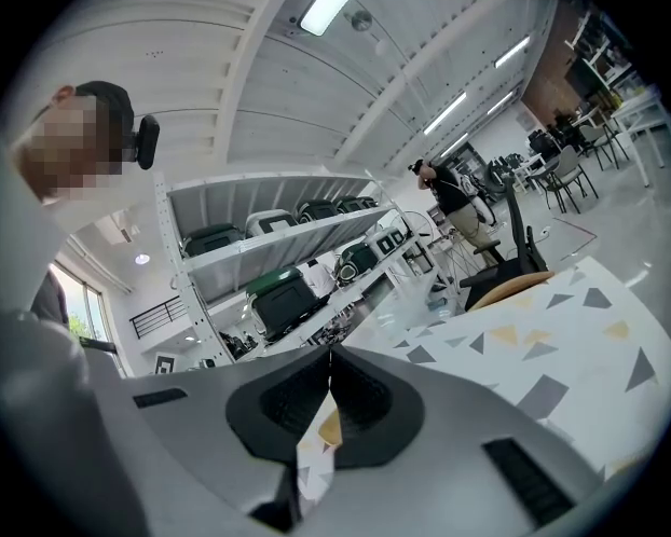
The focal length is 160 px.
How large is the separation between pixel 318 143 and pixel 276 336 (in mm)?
2601

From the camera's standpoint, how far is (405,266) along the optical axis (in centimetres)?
205.7

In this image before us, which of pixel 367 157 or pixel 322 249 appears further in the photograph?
pixel 367 157

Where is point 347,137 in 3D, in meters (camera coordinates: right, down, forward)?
(0.206, -2.144, 2.225)

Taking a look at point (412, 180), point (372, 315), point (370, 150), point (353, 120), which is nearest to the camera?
point (372, 315)

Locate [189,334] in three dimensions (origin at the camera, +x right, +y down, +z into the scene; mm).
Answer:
(-5127, 2358, 4349)

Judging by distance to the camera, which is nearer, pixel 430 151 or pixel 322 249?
pixel 322 249

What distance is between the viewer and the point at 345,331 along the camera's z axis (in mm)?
2628

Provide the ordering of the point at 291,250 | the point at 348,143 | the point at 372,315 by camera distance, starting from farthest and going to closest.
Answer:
the point at 348,143, the point at 372,315, the point at 291,250

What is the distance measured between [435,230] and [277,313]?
5250 millimetres

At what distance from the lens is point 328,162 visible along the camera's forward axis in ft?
7.981

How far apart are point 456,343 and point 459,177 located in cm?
209.2

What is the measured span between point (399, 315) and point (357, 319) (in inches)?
114.31

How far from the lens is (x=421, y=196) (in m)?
4.399

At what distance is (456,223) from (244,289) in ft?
7.672

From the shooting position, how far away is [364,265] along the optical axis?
3.875ft

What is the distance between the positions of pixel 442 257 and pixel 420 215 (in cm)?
81.3

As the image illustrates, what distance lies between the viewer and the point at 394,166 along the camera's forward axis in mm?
3877

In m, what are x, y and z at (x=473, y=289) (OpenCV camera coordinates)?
(1.062, 0.166, 1.037)

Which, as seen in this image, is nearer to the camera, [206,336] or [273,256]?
[206,336]

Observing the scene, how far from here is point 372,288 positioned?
447.2cm

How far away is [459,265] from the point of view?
204.0 centimetres

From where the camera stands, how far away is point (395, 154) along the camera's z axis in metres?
3.523
